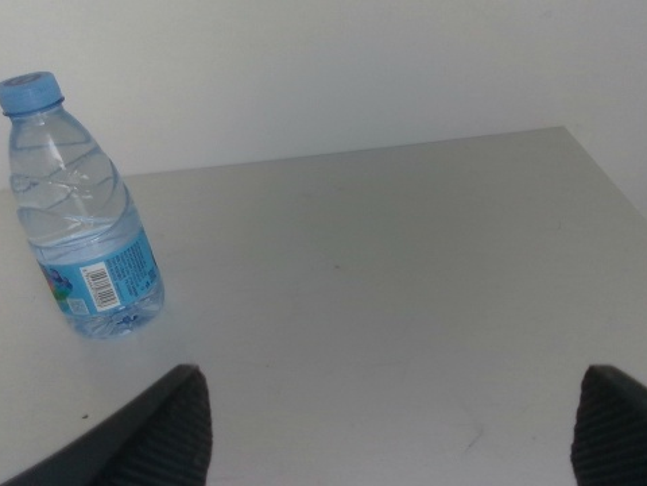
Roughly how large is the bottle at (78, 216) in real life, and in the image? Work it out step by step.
Physical size ≈ 16.4 cm
Endpoints: (15, 78), (130, 329)
Size in the image = √((130 - 15)² + (329 - 78)²) = 276 px
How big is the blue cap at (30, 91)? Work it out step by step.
Physical size ≈ 3.1 cm
Endpoints: (0, 102), (57, 83)
Size in the image = √((57 - 0)² + (102 - 83)²) = 60 px
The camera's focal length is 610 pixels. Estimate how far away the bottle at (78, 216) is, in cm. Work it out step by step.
Distance = focal length · physical size / size in the image = 610 · 16.4 / 276 = 36.2 cm
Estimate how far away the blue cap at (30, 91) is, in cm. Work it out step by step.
Distance = focal length · physical size / size in the image = 610 · 3.1 / 60 = 31.5 cm
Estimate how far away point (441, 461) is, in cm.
29.1
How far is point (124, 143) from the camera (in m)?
0.614
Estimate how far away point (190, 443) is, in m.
0.107
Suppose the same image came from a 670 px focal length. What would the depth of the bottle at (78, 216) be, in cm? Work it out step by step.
Distance = focal length · physical size / size in the image = 670 · 16.4 / 276 = 39.8 cm
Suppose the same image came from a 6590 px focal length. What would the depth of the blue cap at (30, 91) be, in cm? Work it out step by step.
Distance = focal length · physical size / size in the image = 6590 · 3.1 / 60 = 340.5 cm
